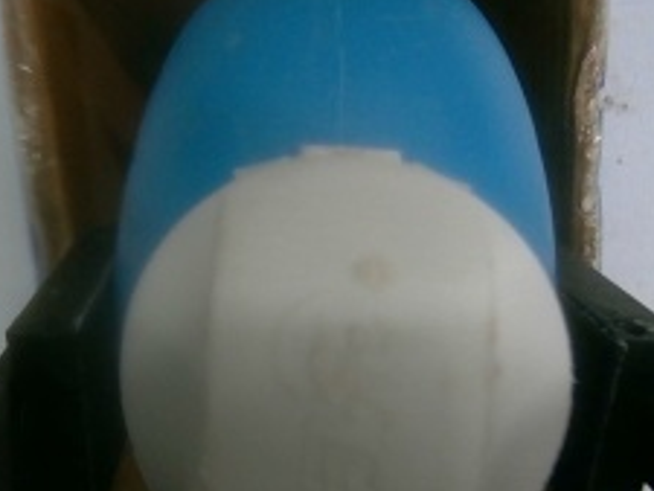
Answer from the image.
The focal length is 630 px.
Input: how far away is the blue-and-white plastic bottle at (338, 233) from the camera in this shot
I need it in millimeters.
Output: It's 61 millimeters away.
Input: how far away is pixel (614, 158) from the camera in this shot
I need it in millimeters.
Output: It's 276 millimeters away.
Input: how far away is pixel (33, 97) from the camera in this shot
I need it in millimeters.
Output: It's 104 millimeters away.
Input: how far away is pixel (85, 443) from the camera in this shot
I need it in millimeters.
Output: It's 73 millimeters away.
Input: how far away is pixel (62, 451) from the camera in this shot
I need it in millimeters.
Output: It's 73 millimeters away.
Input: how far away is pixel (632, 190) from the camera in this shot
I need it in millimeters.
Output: It's 278 millimeters away.
